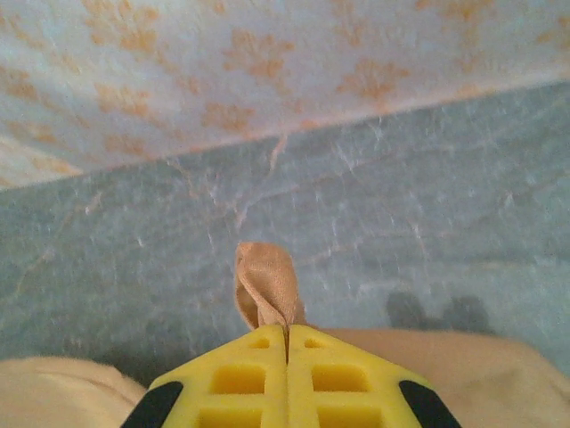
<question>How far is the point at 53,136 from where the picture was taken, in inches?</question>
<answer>~15 in</answer>
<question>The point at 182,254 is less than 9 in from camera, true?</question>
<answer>no</answer>
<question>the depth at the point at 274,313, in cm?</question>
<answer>~11 cm</answer>
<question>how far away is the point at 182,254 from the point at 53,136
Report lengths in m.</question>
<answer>~0.20 m</answer>
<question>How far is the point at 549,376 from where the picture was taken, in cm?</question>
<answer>~21 cm</answer>
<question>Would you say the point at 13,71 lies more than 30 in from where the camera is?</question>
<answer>no</answer>
